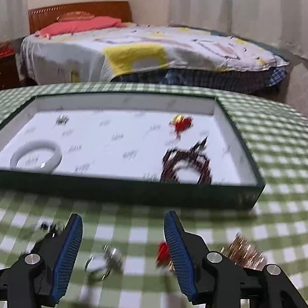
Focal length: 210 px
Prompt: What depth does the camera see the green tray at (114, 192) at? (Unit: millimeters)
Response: 177 mm

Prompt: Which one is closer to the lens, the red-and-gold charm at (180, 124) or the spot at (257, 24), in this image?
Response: the red-and-gold charm at (180, 124)

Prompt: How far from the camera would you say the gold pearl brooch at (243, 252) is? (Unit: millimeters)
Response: 137 mm

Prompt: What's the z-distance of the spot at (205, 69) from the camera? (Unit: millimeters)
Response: 777 mm

